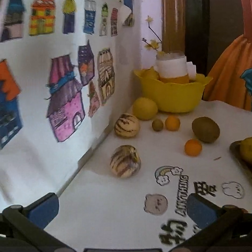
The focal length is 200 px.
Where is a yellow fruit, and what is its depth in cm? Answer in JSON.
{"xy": [144, 108], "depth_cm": 47.1}
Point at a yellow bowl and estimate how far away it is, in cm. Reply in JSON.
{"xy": [172, 91], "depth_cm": 45.8}
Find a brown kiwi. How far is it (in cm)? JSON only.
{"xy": [205, 129], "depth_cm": 38.1}
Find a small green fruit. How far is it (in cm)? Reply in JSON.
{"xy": [157, 124], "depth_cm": 43.8}
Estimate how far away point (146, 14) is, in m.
0.532
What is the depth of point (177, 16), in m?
0.506
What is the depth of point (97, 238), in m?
0.217
